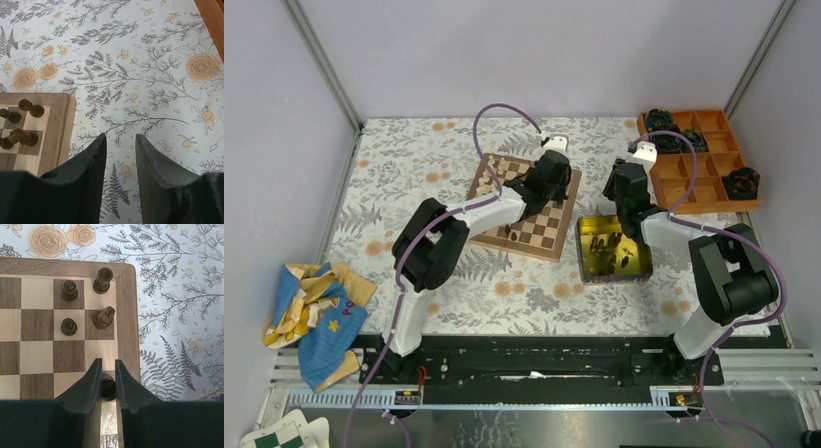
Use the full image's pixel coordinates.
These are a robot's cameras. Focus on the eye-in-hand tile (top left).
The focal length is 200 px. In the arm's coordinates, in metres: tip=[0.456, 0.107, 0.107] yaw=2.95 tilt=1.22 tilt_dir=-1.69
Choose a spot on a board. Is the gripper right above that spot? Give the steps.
Board: at (57, 126)
Going straight down, the gripper lands at: (139, 156)
Error right in the image ≈ -0.097 m
Error up in the image ≈ 0.037 m
Image right, in the arm's axes = (cos(yaw), sin(yaw)) = (cos(2.95), sin(2.95)) = (-0.982, 0.190)
Image up, in the arm's axes = (-sin(yaw), cos(yaw)) = (-0.190, -0.982)
Move = error right × image right + error up × image up = -0.097 × (-0.982, 0.190) + 0.037 × (-0.190, -0.982) = (0.088, -0.055) m
Goal = tip + move = (0.456, 0.107) + (0.088, -0.055) = (0.544, 0.052) m
Distance to move = √(0.088² + (-0.055)²) = 0.104 m
Lined up (within 0.02 m)? 0.104 ≥ 0.02, so no
